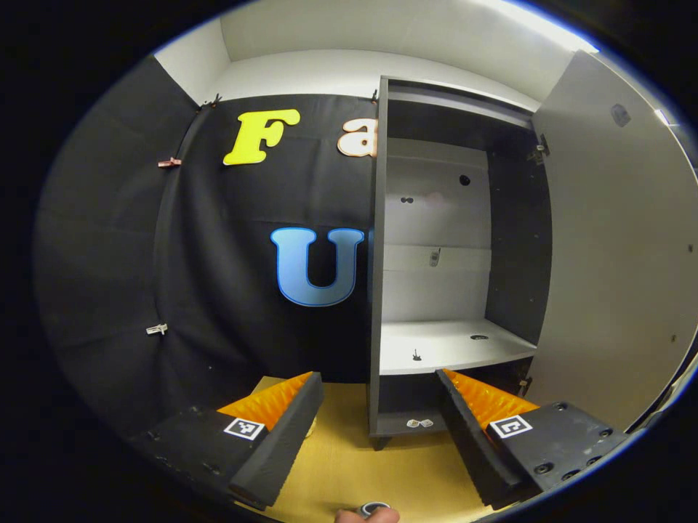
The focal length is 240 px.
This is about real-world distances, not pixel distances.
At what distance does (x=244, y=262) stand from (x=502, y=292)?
2.702 ft

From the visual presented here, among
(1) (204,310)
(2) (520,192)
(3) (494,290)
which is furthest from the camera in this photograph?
(1) (204,310)

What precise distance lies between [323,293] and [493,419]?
0.718 meters

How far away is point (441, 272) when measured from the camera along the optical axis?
2.037ft

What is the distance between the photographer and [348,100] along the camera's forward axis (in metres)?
0.811

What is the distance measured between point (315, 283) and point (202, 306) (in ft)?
1.497

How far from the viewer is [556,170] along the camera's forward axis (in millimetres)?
291

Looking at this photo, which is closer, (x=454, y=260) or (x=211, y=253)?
(x=454, y=260)

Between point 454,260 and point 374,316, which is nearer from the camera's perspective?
point 374,316

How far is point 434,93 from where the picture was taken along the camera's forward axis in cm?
34.3

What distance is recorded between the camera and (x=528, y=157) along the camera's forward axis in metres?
0.383

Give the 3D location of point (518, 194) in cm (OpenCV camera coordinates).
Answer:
(42.8, -20.1, 45.5)

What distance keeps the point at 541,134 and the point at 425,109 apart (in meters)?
0.278

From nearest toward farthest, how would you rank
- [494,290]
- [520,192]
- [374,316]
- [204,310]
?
[374,316] → [520,192] → [494,290] → [204,310]

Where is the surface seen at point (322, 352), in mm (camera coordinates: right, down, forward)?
(-101, 368, 770)

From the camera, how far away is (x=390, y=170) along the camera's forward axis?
0.617 meters

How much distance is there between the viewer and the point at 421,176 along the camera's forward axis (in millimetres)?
615

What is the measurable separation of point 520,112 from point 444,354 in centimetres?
66.4

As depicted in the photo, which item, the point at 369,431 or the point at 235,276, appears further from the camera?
the point at 235,276

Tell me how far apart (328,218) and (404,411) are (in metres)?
0.690

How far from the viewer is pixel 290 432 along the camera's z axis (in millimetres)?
82

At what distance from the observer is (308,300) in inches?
30.23

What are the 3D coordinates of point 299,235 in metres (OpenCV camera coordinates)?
(-0.166, -0.098, 0.768)
